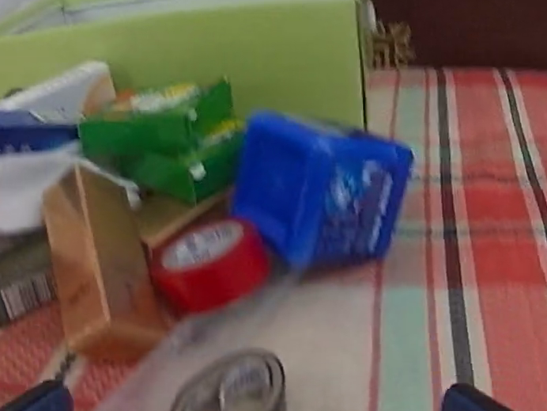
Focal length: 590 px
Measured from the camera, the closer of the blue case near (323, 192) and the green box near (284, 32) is the blue case.
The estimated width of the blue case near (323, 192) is 7.2 centimetres.
